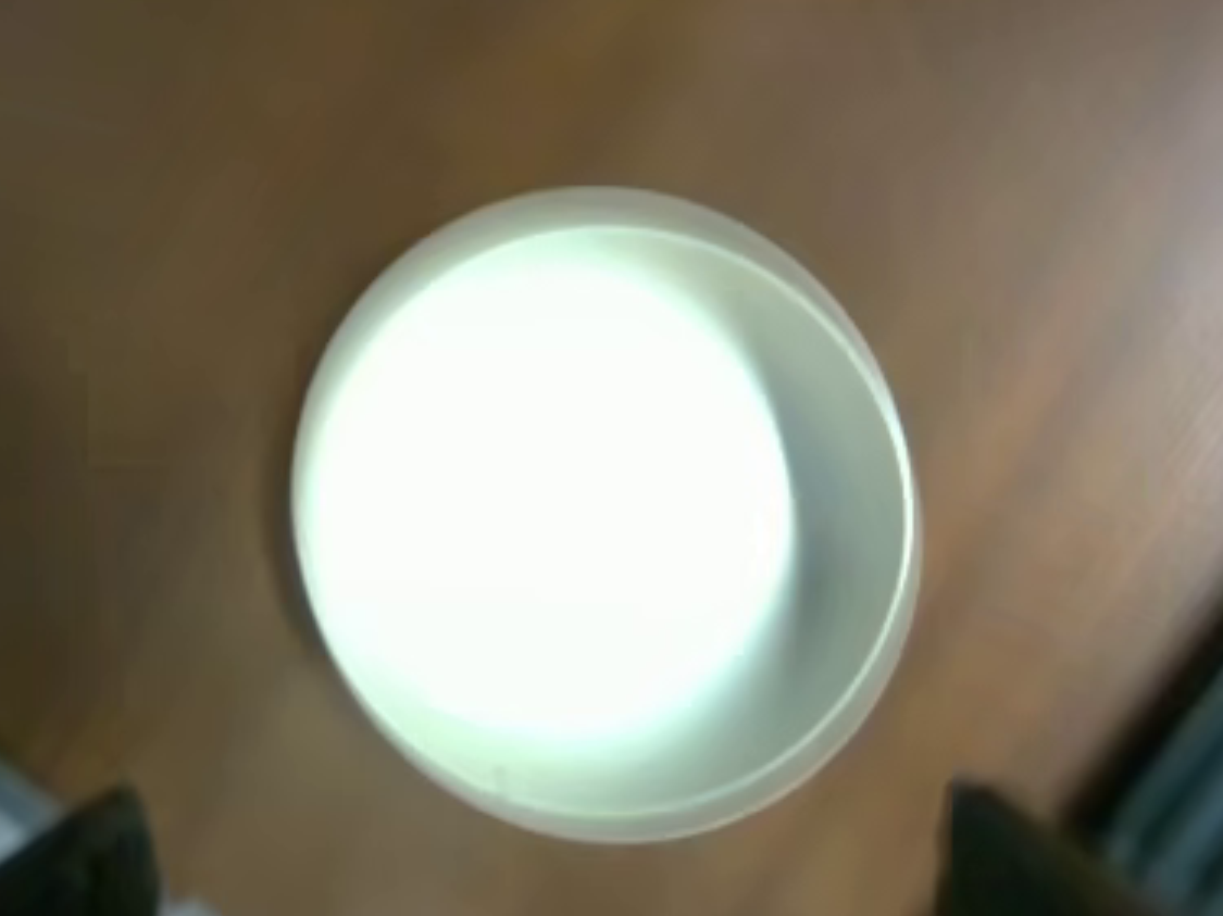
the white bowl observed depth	0.384 m
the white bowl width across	0.226 m
